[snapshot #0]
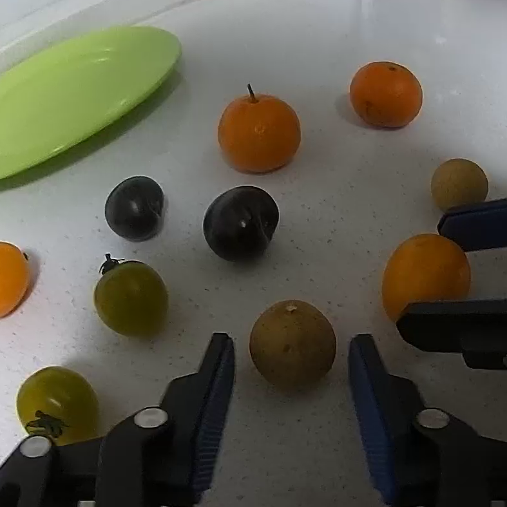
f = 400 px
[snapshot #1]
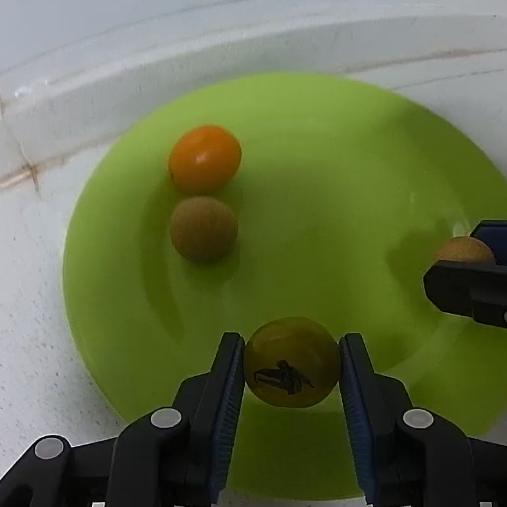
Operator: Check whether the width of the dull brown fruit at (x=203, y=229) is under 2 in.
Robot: Yes.
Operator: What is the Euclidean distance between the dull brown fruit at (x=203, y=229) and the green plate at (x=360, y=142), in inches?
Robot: 4.2 in.
